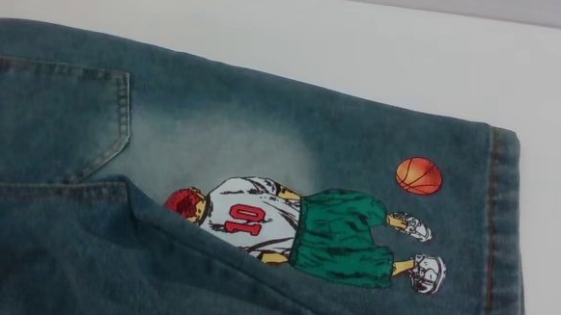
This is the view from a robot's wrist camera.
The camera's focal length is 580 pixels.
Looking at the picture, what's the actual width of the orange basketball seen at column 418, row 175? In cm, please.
The orange basketball seen at column 418, row 175: about 2.7 cm.
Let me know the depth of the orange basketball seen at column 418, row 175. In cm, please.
Its depth is about 35.3 cm.
